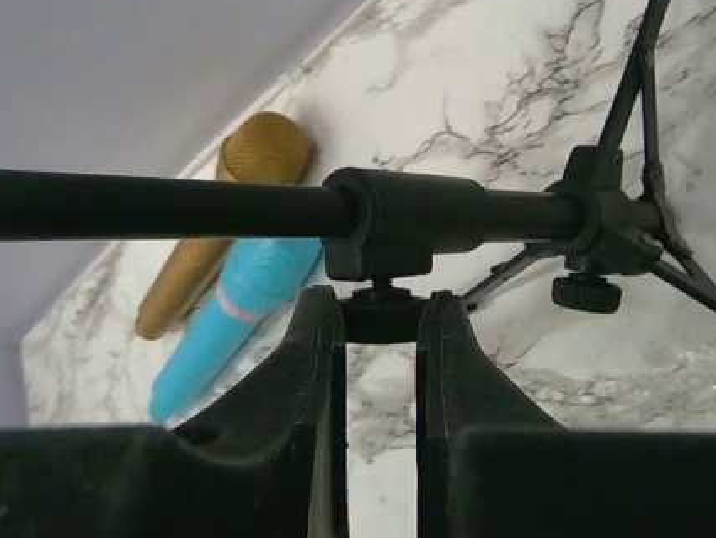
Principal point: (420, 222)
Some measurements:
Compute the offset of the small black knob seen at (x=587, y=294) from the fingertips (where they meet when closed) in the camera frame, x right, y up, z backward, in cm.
5.9, -0.3, -6.0
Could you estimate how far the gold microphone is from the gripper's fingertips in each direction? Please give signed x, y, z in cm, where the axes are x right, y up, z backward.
-7.8, 5.9, -21.8
